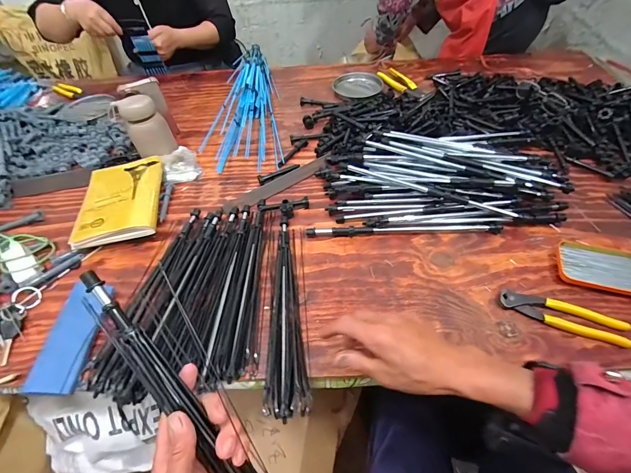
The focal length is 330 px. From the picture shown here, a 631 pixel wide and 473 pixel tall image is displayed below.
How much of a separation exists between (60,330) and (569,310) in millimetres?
736

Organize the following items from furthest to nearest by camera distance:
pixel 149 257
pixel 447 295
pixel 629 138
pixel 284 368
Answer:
pixel 629 138 → pixel 149 257 → pixel 447 295 → pixel 284 368

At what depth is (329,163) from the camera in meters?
0.69

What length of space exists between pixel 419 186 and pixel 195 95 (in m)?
0.69

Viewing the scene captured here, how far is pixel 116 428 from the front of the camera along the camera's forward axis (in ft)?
2.01

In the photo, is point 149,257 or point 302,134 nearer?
point 149,257

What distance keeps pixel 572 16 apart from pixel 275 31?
3.976 ft

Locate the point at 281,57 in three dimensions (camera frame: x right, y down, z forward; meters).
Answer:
(-0.163, -0.872, 1.599)

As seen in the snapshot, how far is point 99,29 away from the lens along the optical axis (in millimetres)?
870

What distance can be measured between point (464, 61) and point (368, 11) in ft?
2.42

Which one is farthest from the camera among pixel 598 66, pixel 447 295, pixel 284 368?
pixel 598 66

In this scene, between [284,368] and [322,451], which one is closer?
[284,368]

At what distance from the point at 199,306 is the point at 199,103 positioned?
639 millimetres

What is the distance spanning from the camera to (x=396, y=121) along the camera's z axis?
0.71 m

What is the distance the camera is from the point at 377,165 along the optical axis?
0.65m

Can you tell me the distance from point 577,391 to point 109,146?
927 mm

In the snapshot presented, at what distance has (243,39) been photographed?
1581 mm

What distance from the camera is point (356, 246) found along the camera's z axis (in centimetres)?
57.2

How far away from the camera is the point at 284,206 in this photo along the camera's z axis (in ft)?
1.99

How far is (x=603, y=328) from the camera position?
0.45m

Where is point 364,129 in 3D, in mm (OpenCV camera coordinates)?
(107, -232, 713)

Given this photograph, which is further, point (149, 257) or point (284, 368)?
point (149, 257)

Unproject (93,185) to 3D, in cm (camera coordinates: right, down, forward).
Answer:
(-43.6, -10.0, 65.5)
